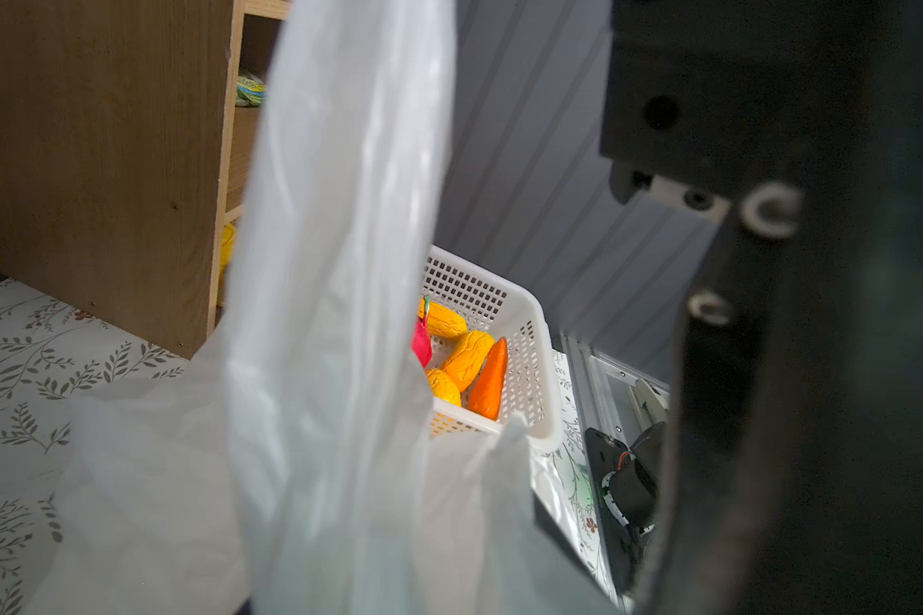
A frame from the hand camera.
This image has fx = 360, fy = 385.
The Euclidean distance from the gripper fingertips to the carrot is 377 mm.
